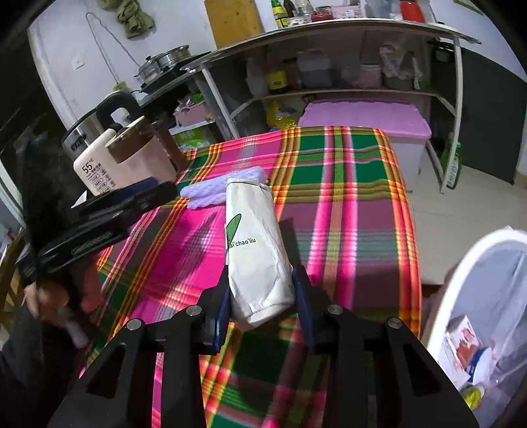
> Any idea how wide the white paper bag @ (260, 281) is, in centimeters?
About 3.3 cm.
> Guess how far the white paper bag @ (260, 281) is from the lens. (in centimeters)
About 10.2 cm.
